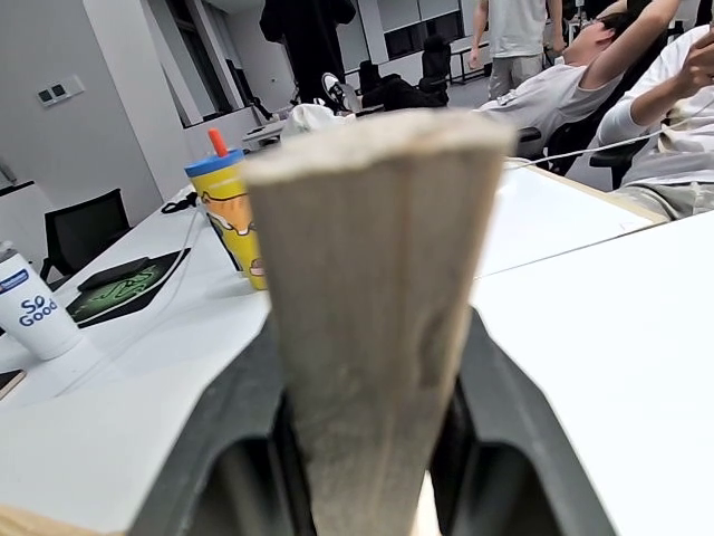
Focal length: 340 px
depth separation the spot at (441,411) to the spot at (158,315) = 0.52 metres.
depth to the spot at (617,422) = 0.24 metres.
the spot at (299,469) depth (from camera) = 0.06 metres.
